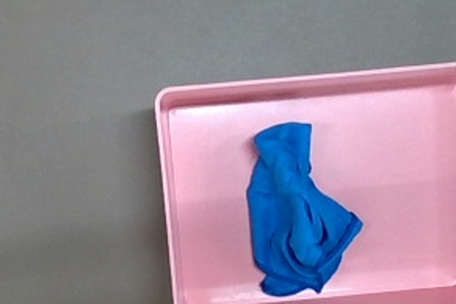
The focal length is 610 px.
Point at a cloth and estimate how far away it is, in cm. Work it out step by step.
Position in the image: (304, 231)
Opposite edges: (296, 123), (312, 288)
Size in the image = sqrt((312 - 296)^2 + (288 - 123)^2) = 166 px
Real size ≈ 16.7 cm
Depth = focal length * real size / size in the image = 610 * 16.7 / 166 = 61.4 cm
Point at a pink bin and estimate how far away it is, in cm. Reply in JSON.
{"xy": [416, 144], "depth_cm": 61.7}
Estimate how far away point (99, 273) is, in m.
0.64
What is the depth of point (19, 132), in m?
0.62
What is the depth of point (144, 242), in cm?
63.8
